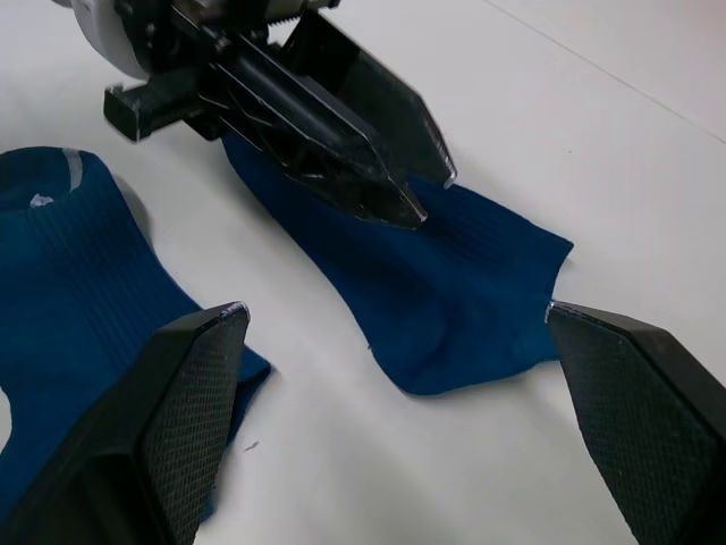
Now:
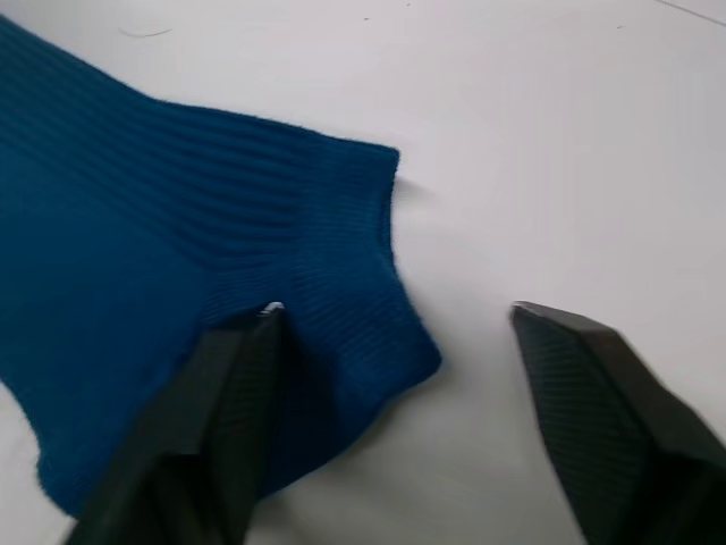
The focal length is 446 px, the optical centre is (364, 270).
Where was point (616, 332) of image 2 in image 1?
on the gripper
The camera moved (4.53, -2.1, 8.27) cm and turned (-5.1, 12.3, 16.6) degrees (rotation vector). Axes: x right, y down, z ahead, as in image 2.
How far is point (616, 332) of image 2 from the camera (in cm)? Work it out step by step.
In image 1: it moves with the camera, so can't triangulate
Estimated depth ≈ 7.5 cm
